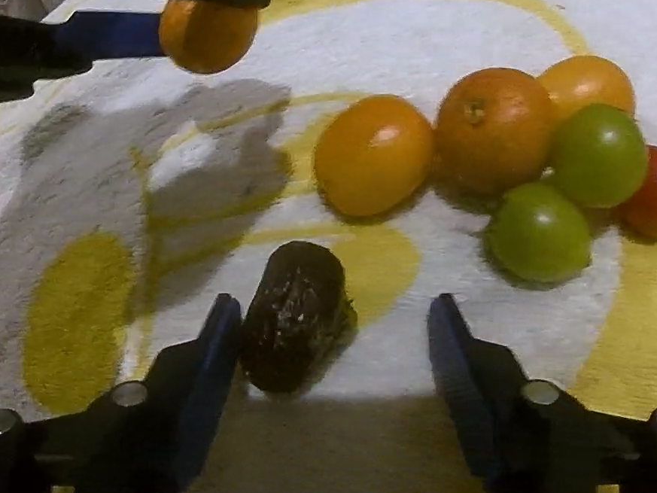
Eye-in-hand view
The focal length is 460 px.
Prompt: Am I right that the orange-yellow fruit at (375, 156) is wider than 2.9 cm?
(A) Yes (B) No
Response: A

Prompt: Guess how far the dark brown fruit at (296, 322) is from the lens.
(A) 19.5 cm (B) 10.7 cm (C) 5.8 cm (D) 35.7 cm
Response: B

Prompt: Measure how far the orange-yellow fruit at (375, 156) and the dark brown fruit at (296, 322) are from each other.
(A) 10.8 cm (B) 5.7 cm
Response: B

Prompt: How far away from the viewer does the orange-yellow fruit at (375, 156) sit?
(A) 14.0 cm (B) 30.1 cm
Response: A

